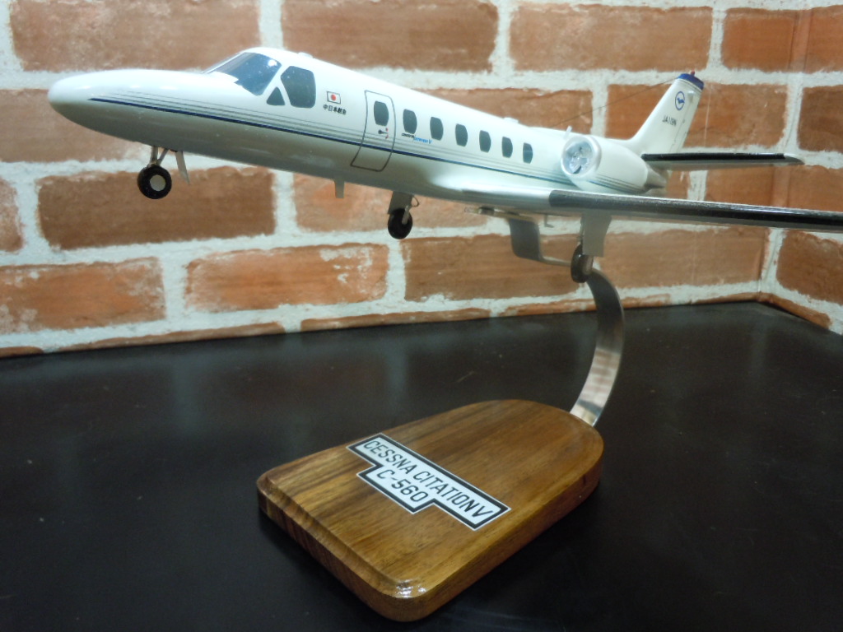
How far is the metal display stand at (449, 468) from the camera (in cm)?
37.9
